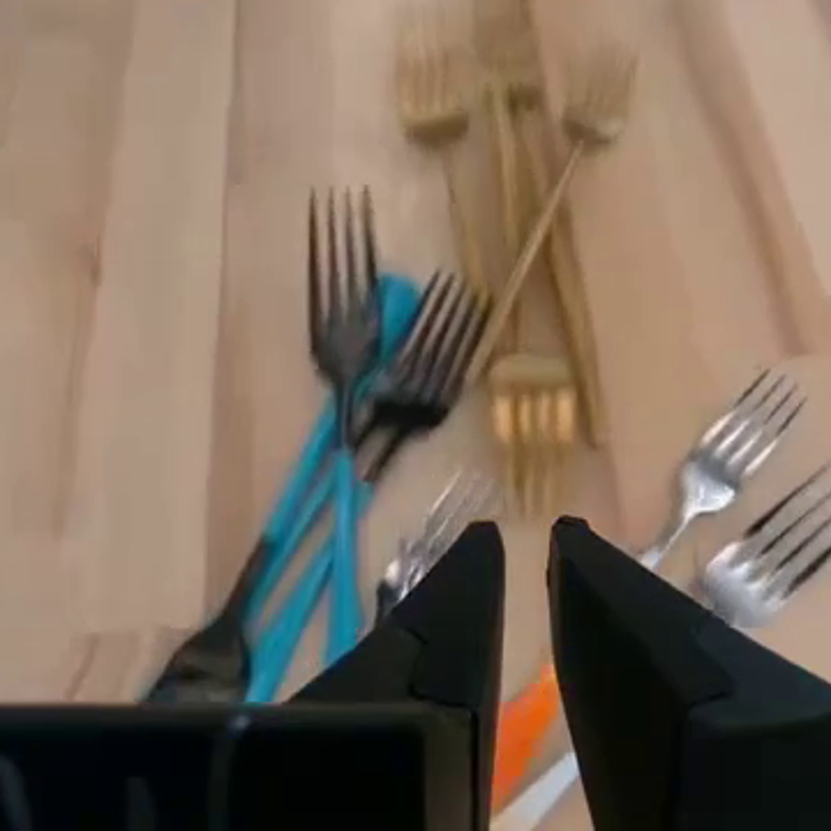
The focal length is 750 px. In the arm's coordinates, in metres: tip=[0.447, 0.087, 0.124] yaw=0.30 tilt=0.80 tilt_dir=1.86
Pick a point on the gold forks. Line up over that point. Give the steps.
Gold forks: pixel (504, 135)
Where the gripper would land: (490, 666)
Offset right in the picture ~ 0.007 m
Offset up in the picture ~ 0.213 m
Picture right, in the arm's axes = (cos(yaw), sin(yaw)) = (cos(0.30), sin(0.30)) = (0.955, 0.296)
Picture up, in the arm's axes = (-sin(yaw), cos(yaw)) = (-0.296, 0.955)
Move = offset right * picture right + offset up * picture up = 0.007 * (0.955, 0.296) + 0.213 * (-0.296, 0.955) = (-0.056, 0.205) m
Target = tip + move = (0.447, 0.087) + (-0.056, 0.205) = (0.391, 0.292) m
Distance to move = sqrt((-0.056)**2 + 0.205**2) = 0.213 m
Lined up to begin with (within 0.02 m)? 0.213 >= 0.02, so no
